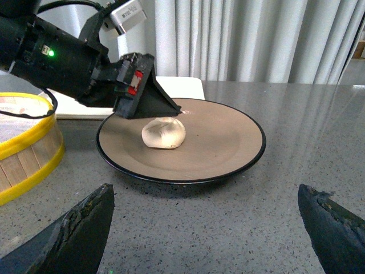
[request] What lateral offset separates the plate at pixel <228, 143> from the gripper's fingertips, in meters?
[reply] right 0.055 m
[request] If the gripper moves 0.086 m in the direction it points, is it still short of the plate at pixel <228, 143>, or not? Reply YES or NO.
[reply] YES
